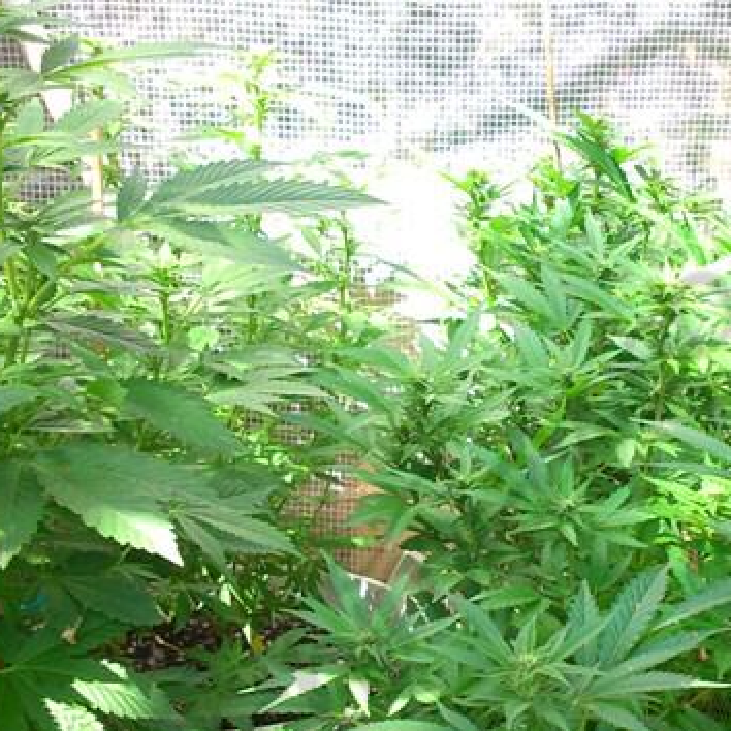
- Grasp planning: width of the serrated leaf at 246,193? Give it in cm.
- About 2.8 cm
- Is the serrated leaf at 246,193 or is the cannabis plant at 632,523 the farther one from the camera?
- The cannabis plant
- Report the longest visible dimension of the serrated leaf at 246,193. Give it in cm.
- About 12.3 cm
